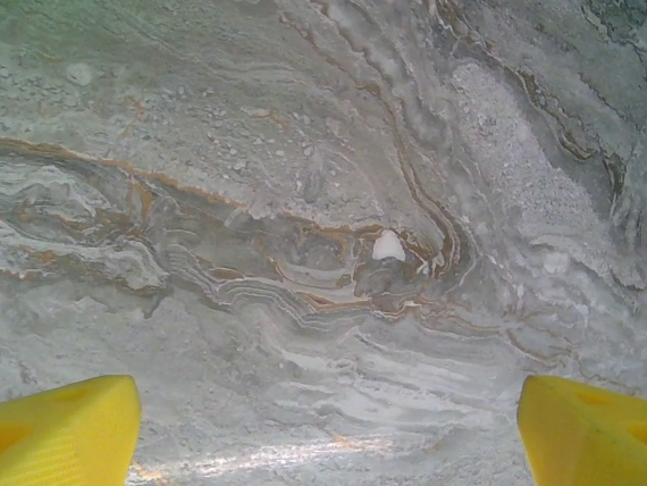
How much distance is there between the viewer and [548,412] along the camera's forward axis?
0.083 m

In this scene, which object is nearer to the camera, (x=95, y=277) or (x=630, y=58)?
(x=95, y=277)

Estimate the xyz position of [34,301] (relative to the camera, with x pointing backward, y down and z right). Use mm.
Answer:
(-196, 26, -128)

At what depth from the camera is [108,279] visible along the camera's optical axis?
207mm

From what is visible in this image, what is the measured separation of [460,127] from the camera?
0.276 m

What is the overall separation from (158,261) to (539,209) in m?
0.245

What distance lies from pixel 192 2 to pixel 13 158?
0.366 ft

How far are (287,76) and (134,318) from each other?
5.72 inches

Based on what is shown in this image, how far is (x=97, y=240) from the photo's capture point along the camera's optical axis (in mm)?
205

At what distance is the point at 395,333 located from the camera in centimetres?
26.3

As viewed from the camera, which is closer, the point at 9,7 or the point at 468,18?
the point at 9,7

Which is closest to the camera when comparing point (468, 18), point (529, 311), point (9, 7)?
point (9, 7)

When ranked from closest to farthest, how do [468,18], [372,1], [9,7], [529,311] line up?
[9,7] → [372,1] → [468,18] → [529,311]

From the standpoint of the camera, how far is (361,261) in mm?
254

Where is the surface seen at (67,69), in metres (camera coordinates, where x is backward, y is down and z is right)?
(-0.198, -0.079, -0.116)

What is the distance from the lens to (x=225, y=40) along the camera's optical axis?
0.223 meters

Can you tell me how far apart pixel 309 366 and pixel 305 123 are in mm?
132

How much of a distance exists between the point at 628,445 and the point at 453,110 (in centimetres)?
24.1

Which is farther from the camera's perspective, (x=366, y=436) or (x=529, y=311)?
(x=529, y=311)

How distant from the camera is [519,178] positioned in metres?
0.294

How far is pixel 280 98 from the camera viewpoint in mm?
234

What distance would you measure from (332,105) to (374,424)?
183 mm

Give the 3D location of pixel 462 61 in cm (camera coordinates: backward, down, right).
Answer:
(-27.6, -11.4, 8.7)
